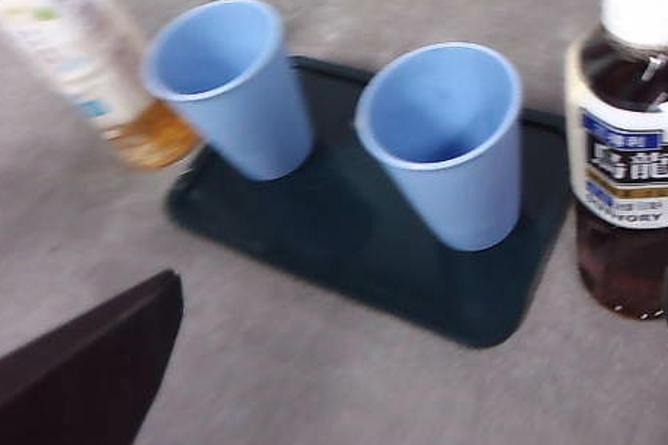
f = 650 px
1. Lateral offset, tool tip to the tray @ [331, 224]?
5.9 cm left.
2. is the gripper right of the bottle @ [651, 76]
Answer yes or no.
No.
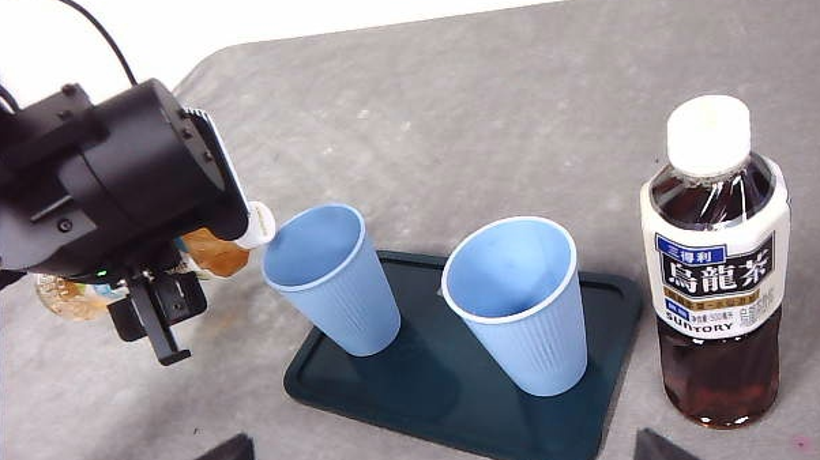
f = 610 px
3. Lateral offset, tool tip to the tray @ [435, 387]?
0.7 cm left.
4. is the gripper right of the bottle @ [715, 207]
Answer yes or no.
No.
